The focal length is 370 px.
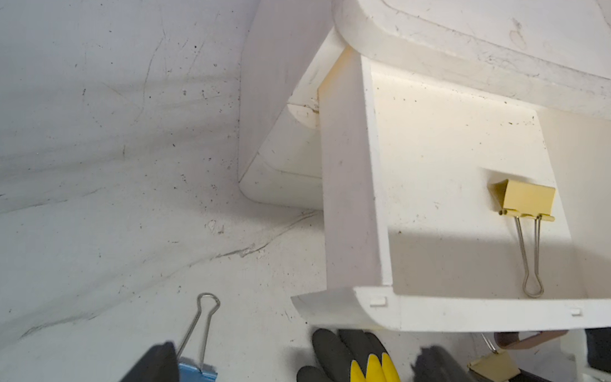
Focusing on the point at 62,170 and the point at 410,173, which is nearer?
the point at 410,173

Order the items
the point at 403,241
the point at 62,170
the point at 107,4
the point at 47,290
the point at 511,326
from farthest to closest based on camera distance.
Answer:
the point at 107,4
the point at 62,170
the point at 47,290
the point at 403,241
the point at 511,326

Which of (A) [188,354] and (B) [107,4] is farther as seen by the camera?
(B) [107,4]

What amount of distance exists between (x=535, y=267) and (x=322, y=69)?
218mm

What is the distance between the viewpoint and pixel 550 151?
0.341 metres

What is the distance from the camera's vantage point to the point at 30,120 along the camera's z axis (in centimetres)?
34.1

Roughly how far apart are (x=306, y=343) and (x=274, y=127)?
201 mm

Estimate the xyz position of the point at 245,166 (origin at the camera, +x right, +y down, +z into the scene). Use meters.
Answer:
(-0.060, -0.024, 0.376)

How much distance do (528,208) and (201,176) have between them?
296 millimetres

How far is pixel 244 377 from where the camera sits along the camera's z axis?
0.344 m

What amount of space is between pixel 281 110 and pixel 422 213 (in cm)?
12.4

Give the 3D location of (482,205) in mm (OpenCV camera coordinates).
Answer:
(138, 9, 294)

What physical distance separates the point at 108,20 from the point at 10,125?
0.147m

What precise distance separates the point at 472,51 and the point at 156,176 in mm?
297

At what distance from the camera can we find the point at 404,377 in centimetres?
40.1

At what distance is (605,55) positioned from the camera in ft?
0.930

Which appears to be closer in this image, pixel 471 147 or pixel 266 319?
pixel 471 147

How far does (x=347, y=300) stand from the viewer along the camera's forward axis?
0.563 feet

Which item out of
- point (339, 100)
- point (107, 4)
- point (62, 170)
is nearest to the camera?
point (339, 100)

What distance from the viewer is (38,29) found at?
36.9cm

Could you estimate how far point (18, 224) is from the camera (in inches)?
12.35

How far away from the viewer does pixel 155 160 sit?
37.3 cm

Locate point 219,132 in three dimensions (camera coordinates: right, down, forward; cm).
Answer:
(-9.5, -6.2, 40.9)
